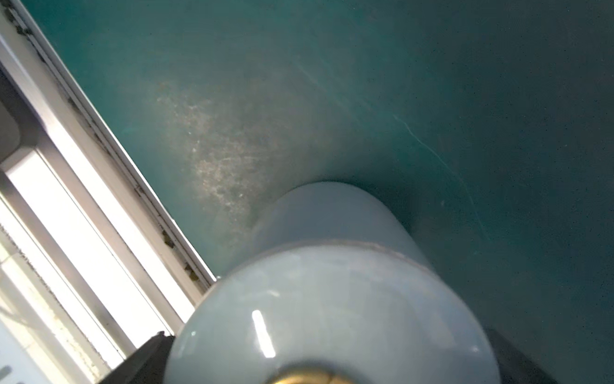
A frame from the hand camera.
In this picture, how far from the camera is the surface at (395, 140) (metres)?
0.148 m.

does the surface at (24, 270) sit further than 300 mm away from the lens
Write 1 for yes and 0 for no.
0

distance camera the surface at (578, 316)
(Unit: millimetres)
160 mm.

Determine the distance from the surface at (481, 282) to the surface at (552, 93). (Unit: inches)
3.6 in.

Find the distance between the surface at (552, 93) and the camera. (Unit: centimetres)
14.1 cm.

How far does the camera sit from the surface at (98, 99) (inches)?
5.9 in.

